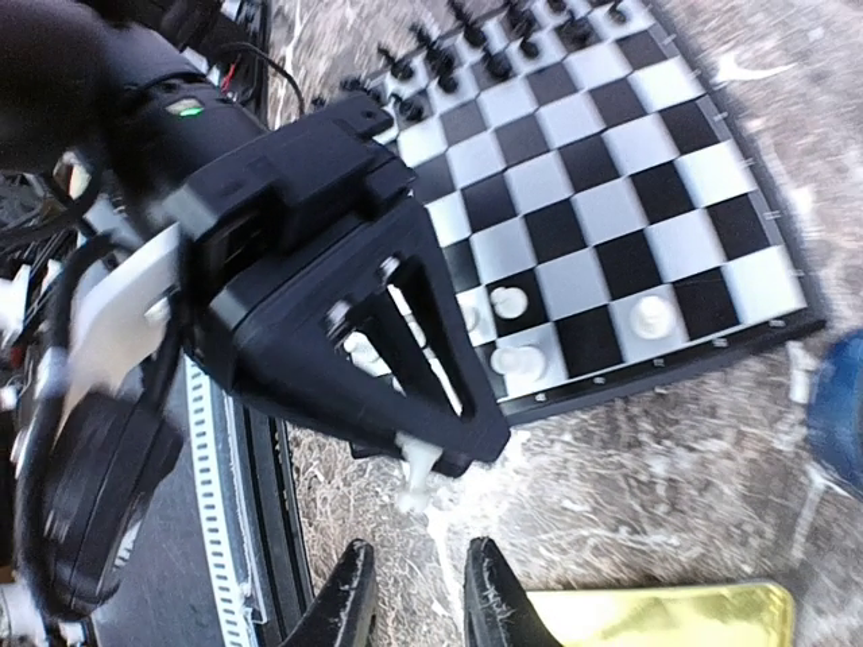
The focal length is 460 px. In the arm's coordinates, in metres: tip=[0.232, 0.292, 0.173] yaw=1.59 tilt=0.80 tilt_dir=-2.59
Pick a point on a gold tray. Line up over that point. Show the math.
Gold tray: at (735, 613)
Where the gripper would land: (558, 477)
Error right in the image ≈ 0.100 m
Error up in the image ≈ -0.080 m
Image right, in the arm's axes = (cos(yaw), sin(yaw)) = (cos(1.59), sin(1.59)) = (-0.019, 1.000)
Image up, in the arm's axes = (-sin(yaw), cos(yaw)) = (-1.000, -0.019)
Move = error right × image right + error up × image up = 0.100 × (-0.019, 1.000) + (-0.080) × (-1.000, -0.019) = (0.078, 0.102) m
Goal = tip + move = (0.232, 0.292) + (0.078, 0.102) = (0.310, 0.394) m
Distance to move = √(0.078² + 0.102²) = 0.128 m
Lined up before the move (within 0.02 m)? 0.128 ≥ 0.02, so no
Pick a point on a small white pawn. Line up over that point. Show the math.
Small white pawn: at (651, 313)
Where the gripper would land: (558, 477)
Error right in the image ≈ 0.055 m
Error up in the image ≈ 0.080 m
Image right, in the arm's axes = (cos(yaw), sin(yaw)) = (cos(1.59), sin(1.59)) = (-0.019, 1.000)
Image up, in the arm's axes = (-sin(yaw), cos(yaw)) = (-1.000, -0.019)
Move = error right × image right + error up × image up = 0.055 × (-0.019, 1.000) + 0.080 × (-1.000, -0.019) = (-0.081, 0.053) m
Goal = tip + move = (0.232, 0.292) + (-0.081, 0.053) = (0.151, 0.345) m
Distance to move = √((-0.081)² + 0.053²) = 0.097 m
Lined up before the move (within 0.02 m)? 0.097 ≥ 0.02, so no
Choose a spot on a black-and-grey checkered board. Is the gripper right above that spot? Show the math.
Black-and-grey checkered board: at (585, 182)
Where the gripper would land: (558, 477)
Error right in the image ≈ 0.030 m
Error up in the image ≈ 0.156 m
Image right, in the arm's axes = (cos(yaw), sin(yaw)) = (cos(1.59), sin(1.59)) = (-0.019, 1.000)
Image up, in the arm's axes = (-sin(yaw), cos(yaw)) = (-1.000, -0.019)
Move = error right × image right + error up × image up = 0.030 × (-0.019, 1.000) + 0.156 × (-1.000, -0.019) = (-0.157, 0.027) m
Goal = tip + move = (0.232, 0.292) + (-0.157, 0.027) = (0.075, 0.319) m
Distance to move = √((-0.157)² + 0.027²) = 0.159 m
Lined up (within 0.02 m)? 0.159 ≥ 0.02, so no
